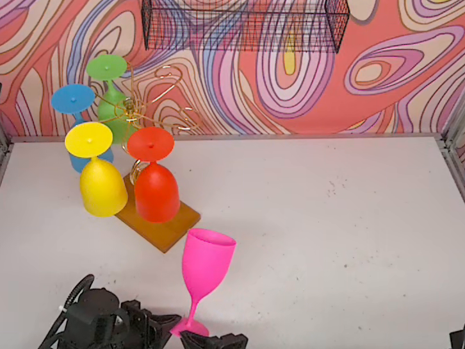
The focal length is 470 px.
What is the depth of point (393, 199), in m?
1.116
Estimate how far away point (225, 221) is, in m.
1.080
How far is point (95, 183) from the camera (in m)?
0.818
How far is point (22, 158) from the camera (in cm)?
123.6
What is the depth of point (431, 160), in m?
1.224
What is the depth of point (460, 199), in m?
1.121
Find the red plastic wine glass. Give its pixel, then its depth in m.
(156, 197), 0.846 m
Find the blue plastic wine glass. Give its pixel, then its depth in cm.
(74, 99), 82.4 cm
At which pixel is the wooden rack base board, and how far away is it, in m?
(165, 235), 1.027 m
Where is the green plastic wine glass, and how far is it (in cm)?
(113, 110), 83.8 cm
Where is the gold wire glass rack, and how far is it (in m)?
(131, 113), 0.838 m
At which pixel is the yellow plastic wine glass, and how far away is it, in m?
(104, 191), 0.828 m
